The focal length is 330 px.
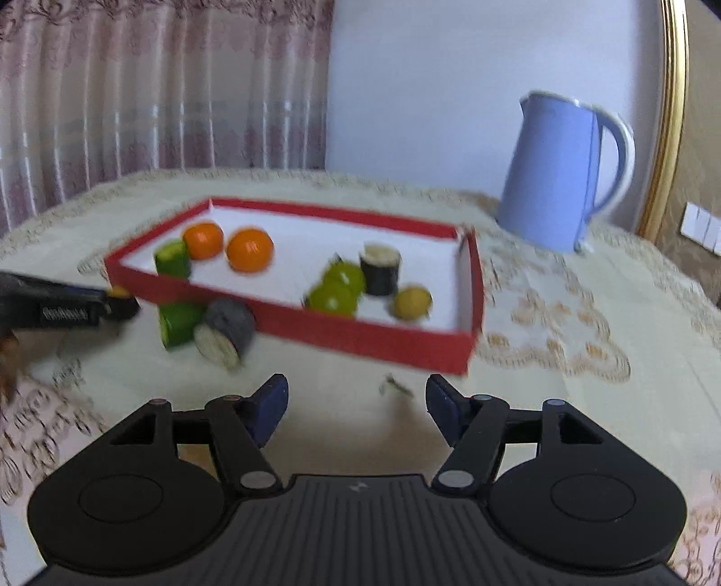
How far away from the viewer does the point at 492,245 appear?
419 millimetres

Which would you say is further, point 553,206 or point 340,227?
point 553,206

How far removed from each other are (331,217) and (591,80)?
964 millimetres

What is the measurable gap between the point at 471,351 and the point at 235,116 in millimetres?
1163

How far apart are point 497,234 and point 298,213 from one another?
28.7 centimetres

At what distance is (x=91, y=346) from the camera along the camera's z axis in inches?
7.74

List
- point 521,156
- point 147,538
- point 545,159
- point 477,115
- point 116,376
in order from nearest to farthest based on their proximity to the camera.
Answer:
point 147,538 → point 116,376 → point 545,159 → point 521,156 → point 477,115

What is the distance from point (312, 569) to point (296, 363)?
18.2cm

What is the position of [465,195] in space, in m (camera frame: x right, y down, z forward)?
(0.216, -0.207, 0.625)

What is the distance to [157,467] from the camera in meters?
0.053

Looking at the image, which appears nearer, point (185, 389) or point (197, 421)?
point (197, 421)

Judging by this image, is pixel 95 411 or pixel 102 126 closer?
pixel 95 411

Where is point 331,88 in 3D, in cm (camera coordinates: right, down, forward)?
(-10.6, -89.4, 121.9)

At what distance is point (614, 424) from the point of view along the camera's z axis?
0.566 ft

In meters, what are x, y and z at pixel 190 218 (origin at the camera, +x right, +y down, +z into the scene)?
(-0.200, -0.098, 0.363)

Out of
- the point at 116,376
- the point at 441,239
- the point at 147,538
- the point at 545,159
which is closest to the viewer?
the point at 147,538

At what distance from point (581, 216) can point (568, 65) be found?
71.7 centimetres

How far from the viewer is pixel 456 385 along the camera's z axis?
0.676 feet

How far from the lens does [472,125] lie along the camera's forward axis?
99.1 centimetres

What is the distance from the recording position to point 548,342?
24.9 centimetres

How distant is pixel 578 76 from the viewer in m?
0.679

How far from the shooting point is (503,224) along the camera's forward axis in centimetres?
48.7

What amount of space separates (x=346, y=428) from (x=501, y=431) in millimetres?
116
